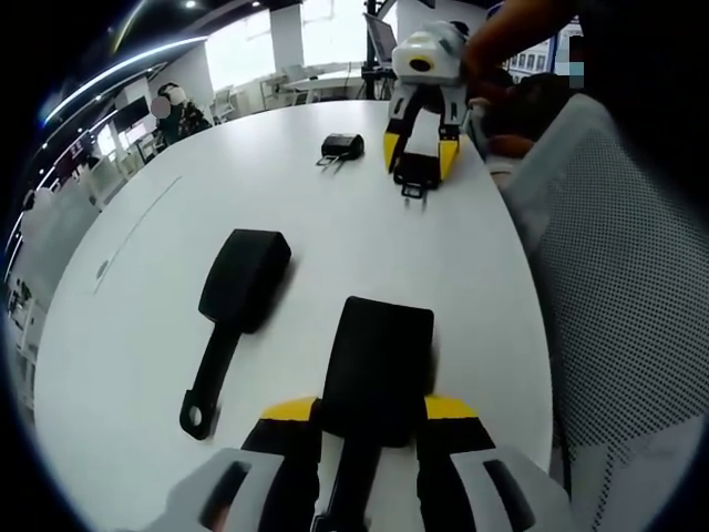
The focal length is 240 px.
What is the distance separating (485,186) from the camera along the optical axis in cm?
24.0

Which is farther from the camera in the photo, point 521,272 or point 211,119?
point 211,119

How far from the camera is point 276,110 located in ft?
1.82

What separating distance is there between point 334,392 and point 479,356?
93 millimetres

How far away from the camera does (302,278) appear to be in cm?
17.0

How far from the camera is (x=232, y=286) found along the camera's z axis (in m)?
0.14

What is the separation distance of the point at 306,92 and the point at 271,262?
243.0cm

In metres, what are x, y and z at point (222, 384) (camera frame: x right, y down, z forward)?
(-0.095, 0.066, 0.124)

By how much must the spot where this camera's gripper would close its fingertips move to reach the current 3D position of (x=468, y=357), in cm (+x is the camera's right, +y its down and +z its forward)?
(6.0, -1.3, 1.7)

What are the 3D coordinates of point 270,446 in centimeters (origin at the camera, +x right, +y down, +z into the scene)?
(-3.3, 5.5, 6.2)

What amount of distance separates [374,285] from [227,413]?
0.439 ft

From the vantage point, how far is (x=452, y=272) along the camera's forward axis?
169 millimetres

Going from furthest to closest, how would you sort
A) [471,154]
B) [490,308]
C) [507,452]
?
1. [471,154]
2. [490,308]
3. [507,452]

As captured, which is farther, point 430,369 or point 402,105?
point 402,105

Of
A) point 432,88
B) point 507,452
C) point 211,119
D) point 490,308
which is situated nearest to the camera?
point 507,452

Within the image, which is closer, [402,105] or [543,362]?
[543,362]

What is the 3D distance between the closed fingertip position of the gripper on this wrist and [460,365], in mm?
57

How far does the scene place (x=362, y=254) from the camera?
18.1 centimetres

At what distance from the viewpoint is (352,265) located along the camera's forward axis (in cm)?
17.5

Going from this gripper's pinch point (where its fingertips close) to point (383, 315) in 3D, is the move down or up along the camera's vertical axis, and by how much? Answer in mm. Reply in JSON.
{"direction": "up", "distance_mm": 43}

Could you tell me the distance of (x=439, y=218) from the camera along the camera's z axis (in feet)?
0.67

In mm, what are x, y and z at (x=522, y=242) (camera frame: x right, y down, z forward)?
(168, -45, 211)

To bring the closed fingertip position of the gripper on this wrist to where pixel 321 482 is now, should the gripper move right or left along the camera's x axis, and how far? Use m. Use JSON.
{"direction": "left", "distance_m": 0.027}

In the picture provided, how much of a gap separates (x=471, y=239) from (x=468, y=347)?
99mm

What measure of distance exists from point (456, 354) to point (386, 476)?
84 millimetres

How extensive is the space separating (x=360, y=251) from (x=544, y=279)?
0.17 m

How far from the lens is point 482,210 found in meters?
0.21
